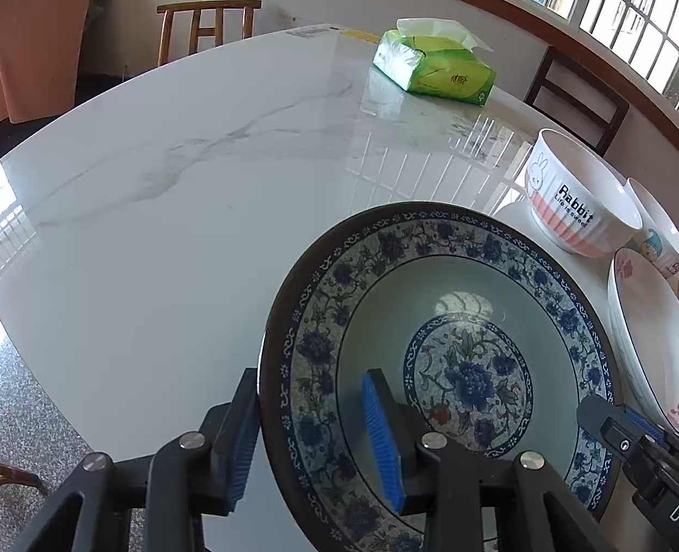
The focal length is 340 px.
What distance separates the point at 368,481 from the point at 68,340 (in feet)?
0.463

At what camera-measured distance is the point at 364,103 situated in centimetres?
29.7

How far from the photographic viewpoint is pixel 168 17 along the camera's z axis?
837 mm

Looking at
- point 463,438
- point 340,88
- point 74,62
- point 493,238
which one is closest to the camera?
point 463,438

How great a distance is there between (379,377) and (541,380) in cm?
9.9

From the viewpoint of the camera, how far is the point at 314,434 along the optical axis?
103mm

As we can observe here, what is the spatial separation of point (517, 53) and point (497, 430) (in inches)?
44.60

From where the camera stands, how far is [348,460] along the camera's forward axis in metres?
0.103

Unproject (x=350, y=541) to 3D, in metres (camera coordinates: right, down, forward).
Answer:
(0.005, 0.082, 0.080)

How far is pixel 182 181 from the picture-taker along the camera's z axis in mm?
184

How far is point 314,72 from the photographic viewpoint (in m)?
0.331

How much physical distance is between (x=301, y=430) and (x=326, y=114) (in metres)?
0.252

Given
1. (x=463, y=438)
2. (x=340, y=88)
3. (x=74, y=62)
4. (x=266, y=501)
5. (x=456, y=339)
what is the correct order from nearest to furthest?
(x=266, y=501) < (x=463, y=438) < (x=456, y=339) < (x=340, y=88) < (x=74, y=62)

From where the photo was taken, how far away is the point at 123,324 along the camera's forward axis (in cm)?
12.5

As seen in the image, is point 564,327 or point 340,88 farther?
point 340,88

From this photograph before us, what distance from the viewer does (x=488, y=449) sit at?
4.72 inches

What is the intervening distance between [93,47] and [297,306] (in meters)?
2.393

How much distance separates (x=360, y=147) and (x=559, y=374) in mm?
204

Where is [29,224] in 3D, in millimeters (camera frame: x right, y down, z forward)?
(-196, -36, 142)

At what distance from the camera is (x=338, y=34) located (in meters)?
0.485

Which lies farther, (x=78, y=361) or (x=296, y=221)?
(x=296, y=221)

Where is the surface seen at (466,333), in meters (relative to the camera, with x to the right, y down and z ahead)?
(0.062, 0.027, 0.152)

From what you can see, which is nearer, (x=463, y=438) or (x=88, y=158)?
(x=463, y=438)
